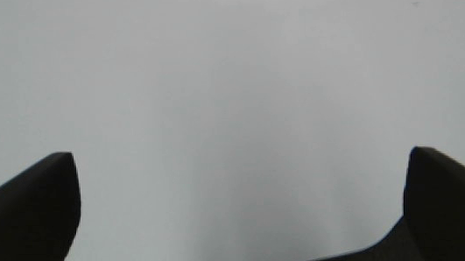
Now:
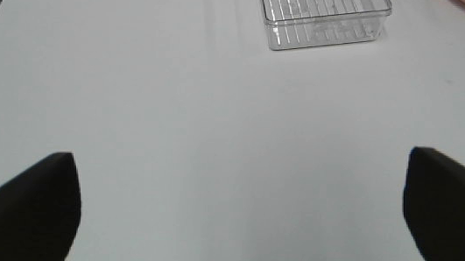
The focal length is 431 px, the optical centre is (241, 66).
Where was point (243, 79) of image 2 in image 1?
[200, 21]
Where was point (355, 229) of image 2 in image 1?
[327, 168]
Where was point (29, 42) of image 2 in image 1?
out of view
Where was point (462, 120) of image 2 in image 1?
[430, 43]
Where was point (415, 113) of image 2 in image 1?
[382, 41]
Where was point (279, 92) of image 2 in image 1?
[240, 32]
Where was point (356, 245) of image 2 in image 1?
[329, 184]
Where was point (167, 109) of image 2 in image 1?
[120, 64]
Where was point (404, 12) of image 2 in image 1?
out of view
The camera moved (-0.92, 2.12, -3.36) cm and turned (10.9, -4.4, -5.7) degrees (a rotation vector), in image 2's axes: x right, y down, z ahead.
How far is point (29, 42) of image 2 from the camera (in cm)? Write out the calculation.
Same point in image 1: out of view, so can't triangulate
Depth ≈ 50.1 cm
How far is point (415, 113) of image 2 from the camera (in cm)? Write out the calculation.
Same point in image 1: (382, 41)
Lens distortion: small
Without the rotation = (382, 41) rotated by (-10.9, 4.4, 5.7) degrees = (419, 140)
Parallax in y = 140 - 113 = 27 px
Pixels from centre = 140 - 66 = 74 px
Depth = (focal length × move down - pixels from centre × move ahead) / parallax = (431 × 2.12 - 74 × (-3.36)) / 27 = (913.72 - (-248.64)) / 27 = 1162.36 / 27 = 43.1 cm
